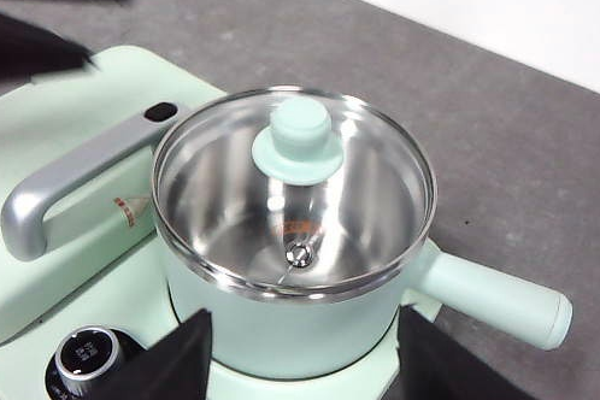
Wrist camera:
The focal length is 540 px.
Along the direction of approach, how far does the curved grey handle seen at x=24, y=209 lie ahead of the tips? The curved grey handle seen at x=24, y=209: 177 millimeters.
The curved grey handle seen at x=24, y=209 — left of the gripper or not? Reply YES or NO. YES.
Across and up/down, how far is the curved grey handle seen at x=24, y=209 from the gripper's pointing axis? Move 156 millimeters left and 45 millimeters down.
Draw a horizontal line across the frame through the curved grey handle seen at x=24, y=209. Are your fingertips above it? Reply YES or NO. NO.
